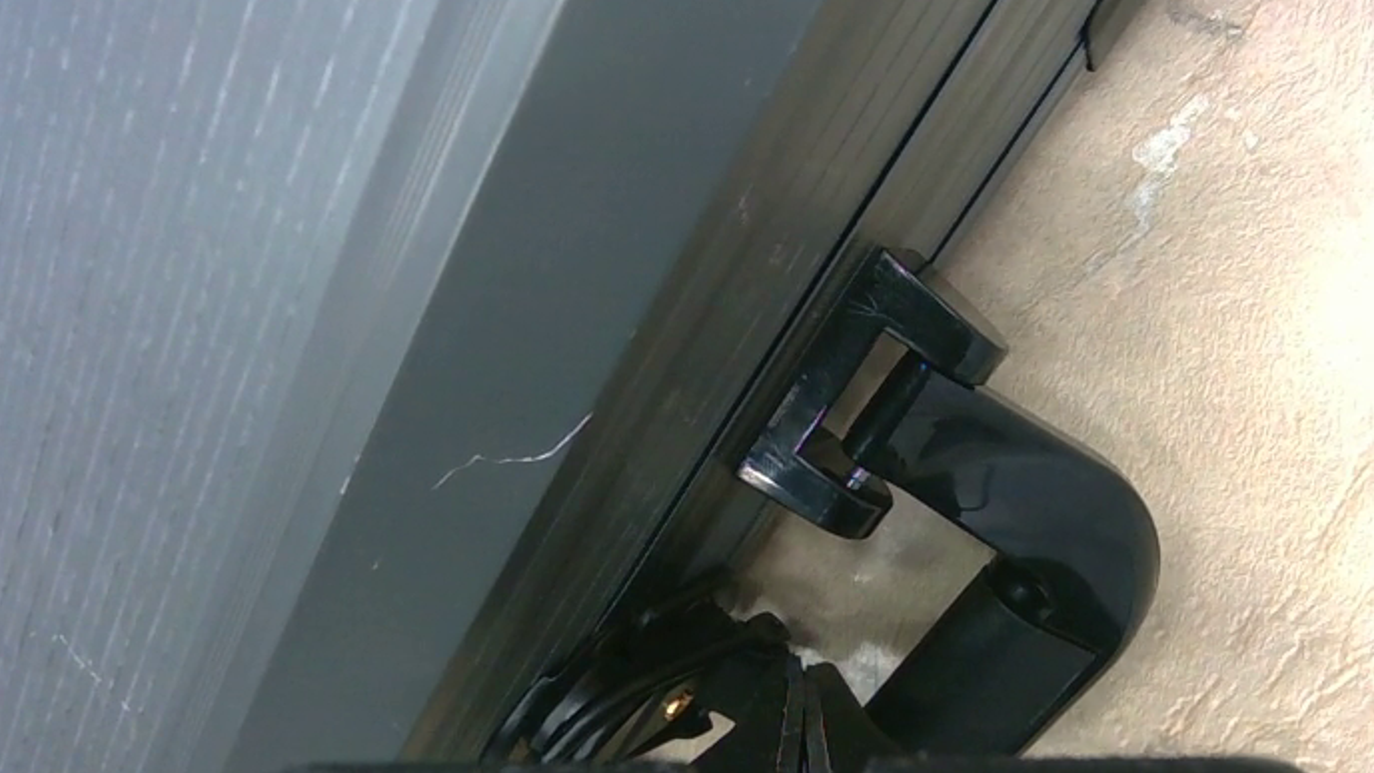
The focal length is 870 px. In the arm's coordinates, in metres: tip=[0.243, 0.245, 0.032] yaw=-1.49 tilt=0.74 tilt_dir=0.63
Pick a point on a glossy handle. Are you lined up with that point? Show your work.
Glossy handle: at (1045, 550)
Going straight down, the gripper lands at: (857, 632)
Error right in the picture ≈ 0.039 m
Error up in the picture ≈ 0.025 m
Picture right, in the arm's axes = (cos(yaw), sin(yaw)) = (cos(-1.49), sin(-1.49)) = (0.081, -0.997)
Picture up, in the arm's axes = (-sin(yaw), cos(yaw)) = (0.997, 0.081)
Move = error right × picture right + error up × picture up = 0.039 × (0.081, -0.997) + 0.025 × (0.997, 0.081) = (0.028, -0.037) m
Goal = tip + move = (0.243, 0.245) + (0.028, -0.037) = (0.271, 0.208) m
Length of the move = √(0.028² + (-0.037)²) = 0.046 m
Lined up (within 0.02 m)? 0.046 ≥ 0.02, so no
